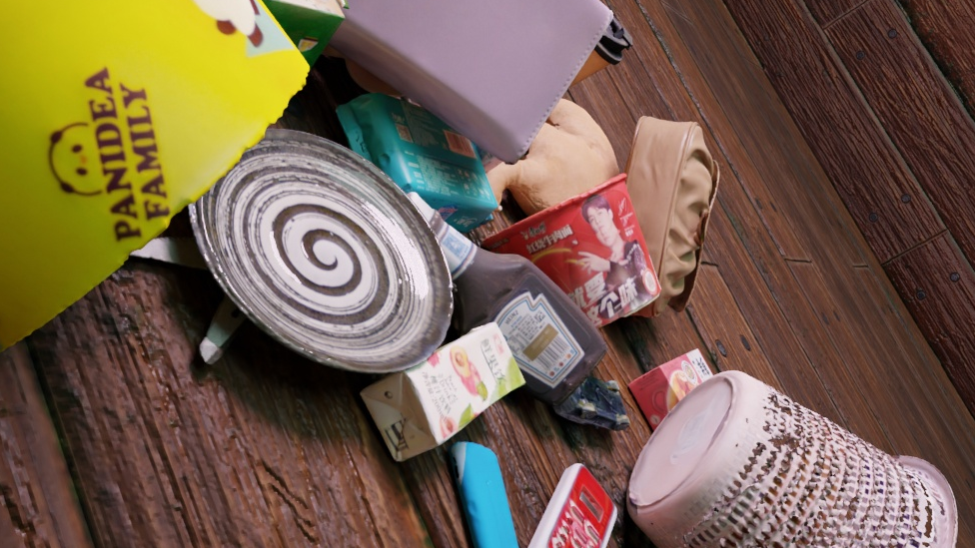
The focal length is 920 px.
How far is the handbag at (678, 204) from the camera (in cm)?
94.7
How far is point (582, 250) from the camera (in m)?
0.733
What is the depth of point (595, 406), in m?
0.753
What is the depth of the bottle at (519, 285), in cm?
68.8
